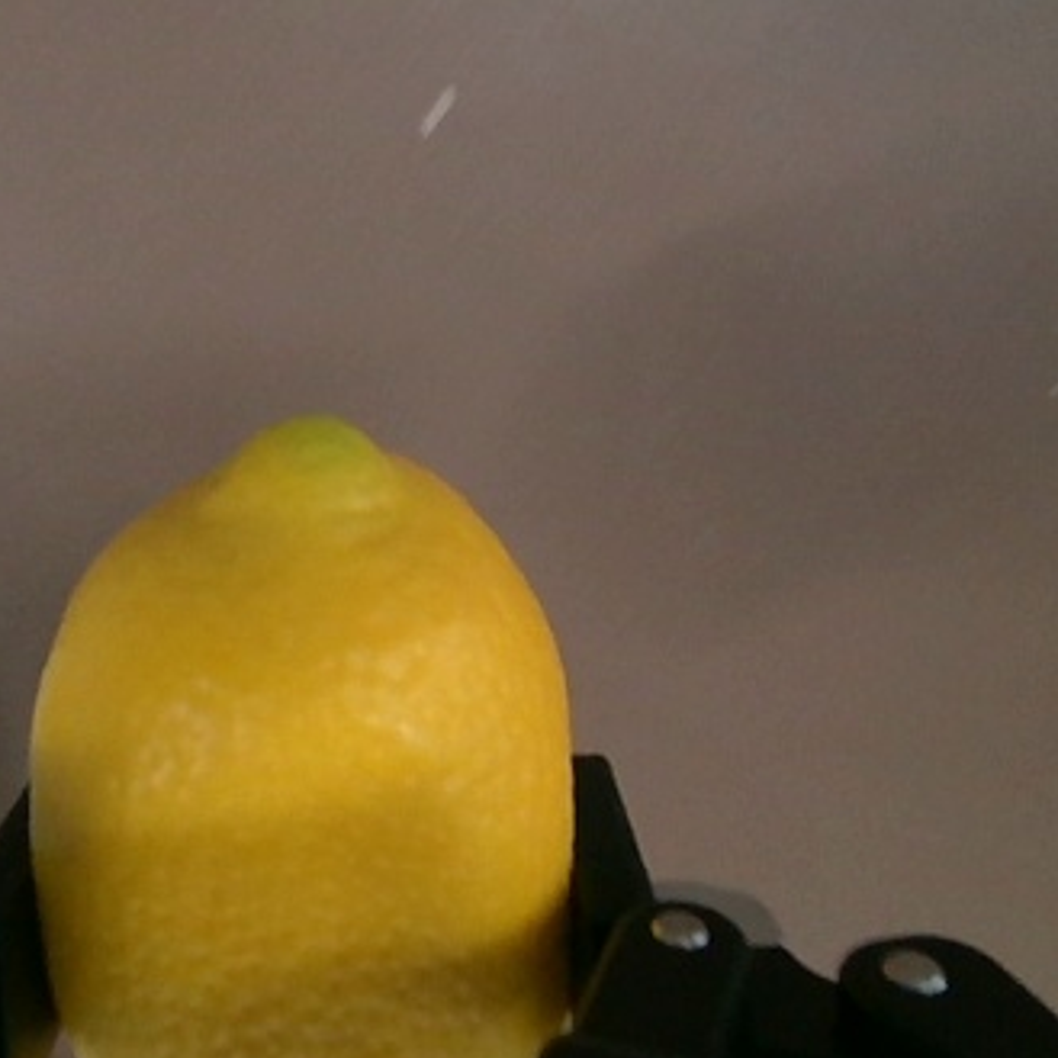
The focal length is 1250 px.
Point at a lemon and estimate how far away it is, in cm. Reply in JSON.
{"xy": [307, 754], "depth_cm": 10.9}
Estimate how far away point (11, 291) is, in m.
0.277
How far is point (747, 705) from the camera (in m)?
0.302
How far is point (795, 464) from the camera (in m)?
0.293
